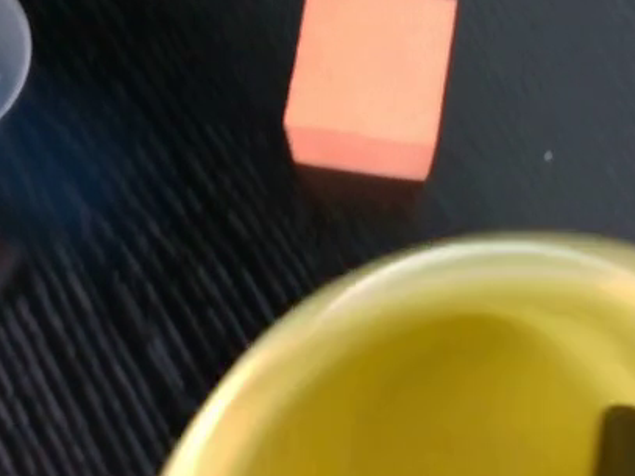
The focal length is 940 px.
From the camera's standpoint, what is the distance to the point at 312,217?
264 mm

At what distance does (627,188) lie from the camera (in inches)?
10.29

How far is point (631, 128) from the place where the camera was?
26.5 cm

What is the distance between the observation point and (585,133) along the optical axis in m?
0.265

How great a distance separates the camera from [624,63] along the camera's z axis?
0.882 feet

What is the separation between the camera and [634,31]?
27.1cm

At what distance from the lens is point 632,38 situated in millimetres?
270

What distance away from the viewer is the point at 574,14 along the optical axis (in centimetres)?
27.3
